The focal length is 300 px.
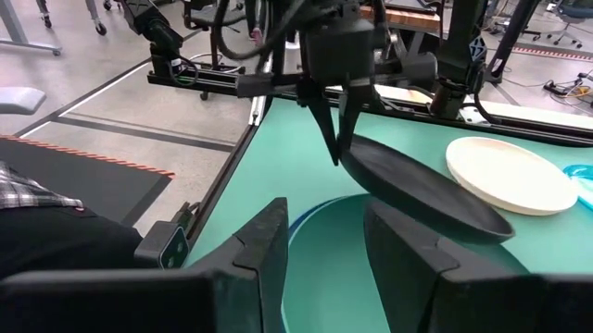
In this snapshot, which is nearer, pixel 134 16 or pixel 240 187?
pixel 240 187

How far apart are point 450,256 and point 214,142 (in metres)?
1.841

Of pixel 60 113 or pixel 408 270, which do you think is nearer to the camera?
pixel 408 270

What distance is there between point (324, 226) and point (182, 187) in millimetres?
1299

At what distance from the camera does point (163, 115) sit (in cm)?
201.9

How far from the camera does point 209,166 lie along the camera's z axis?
1645 mm

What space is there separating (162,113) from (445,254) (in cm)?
221.8

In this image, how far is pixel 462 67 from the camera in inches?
20.91

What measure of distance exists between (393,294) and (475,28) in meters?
0.555

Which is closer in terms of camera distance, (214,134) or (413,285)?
(413,285)

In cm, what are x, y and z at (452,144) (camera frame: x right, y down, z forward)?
(27.3, -4.0, 53.0)

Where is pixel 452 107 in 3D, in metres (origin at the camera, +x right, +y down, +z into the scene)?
(0.306, -0.117, 0.592)

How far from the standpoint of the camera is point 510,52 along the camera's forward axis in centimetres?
312.2

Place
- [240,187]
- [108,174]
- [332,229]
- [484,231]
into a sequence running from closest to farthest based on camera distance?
[484,231]
[332,229]
[240,187]
[108,174]

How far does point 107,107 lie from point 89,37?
5.221ft

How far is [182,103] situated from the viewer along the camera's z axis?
216.7cm

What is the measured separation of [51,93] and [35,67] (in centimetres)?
53.8

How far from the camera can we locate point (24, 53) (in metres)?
2.606

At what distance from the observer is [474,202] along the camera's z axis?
0.988 ft

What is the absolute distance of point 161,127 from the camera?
1.906 m

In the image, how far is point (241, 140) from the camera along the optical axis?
1.653ft

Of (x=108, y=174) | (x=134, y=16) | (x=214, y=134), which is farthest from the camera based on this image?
(x=214, y=134)

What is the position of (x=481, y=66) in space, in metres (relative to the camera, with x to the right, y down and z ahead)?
(0.327, -0.180, 0.532)
